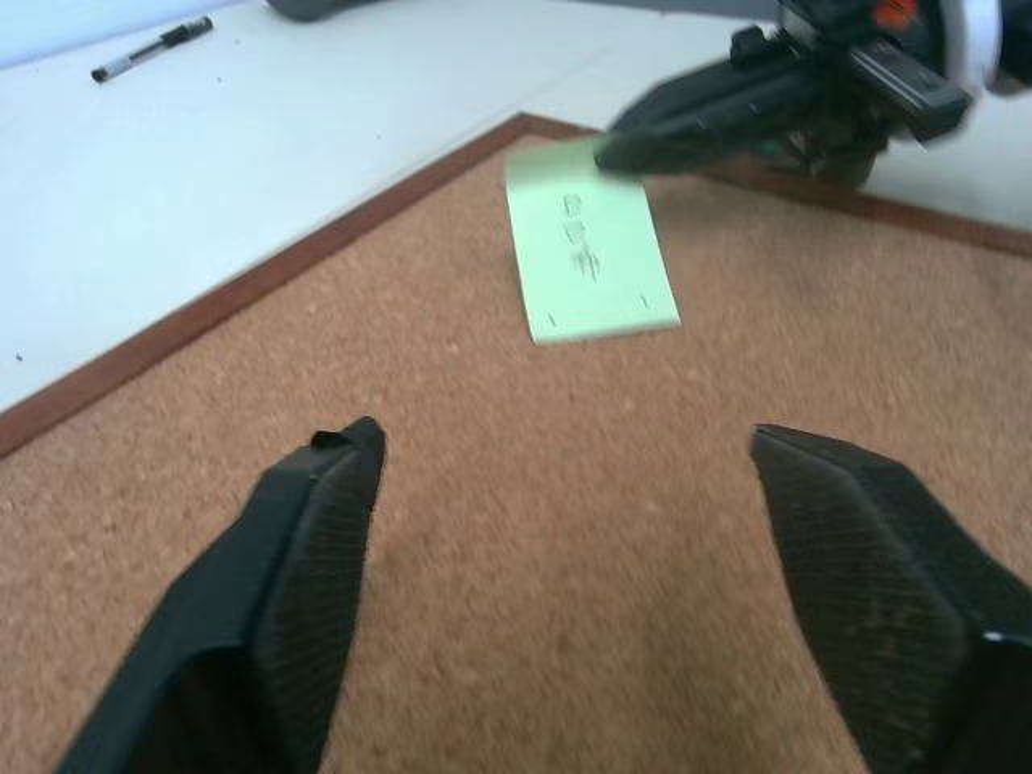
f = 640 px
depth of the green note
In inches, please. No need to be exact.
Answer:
9
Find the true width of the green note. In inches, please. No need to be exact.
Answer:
2
